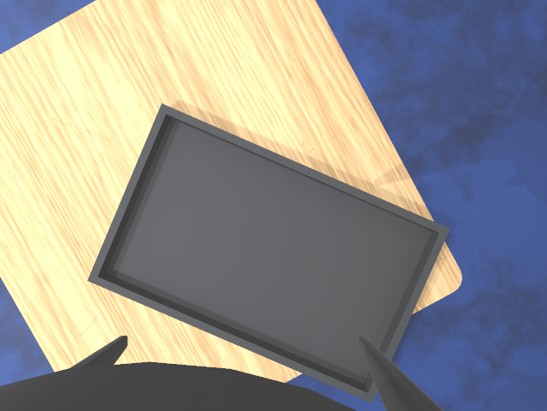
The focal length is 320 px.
Prompt: After going 40 cm forward, am I still short of the surface at (x=153, y=79)? Reply YES or NO.
Response: NO

Prompt: What's the distance from the claw tips to the tray near (x=266, y=252)? Round it.
Response: approximately 15 cm

Prompt: Teleop check — nudging the hand 40 cm forward, would it still be short of the surface at (x=343, y=241)? Reply YES or NO.
Response: NO

Prompt: I need to know whether the surface at (x=191, y=338) is less than 10 cm from the hand's fingertips. Reply YES or NO.
Response: NO

Prompt: For alignment with the surface at (x=153, y=79), how should the TCP move sideways and vertically in the tool frame? Round it.
Response: 9 cm left, 13 cm up

Prompt: What direction, left or right, puts the gripper in line with the surface at (x=343, y=241)?
Response: right

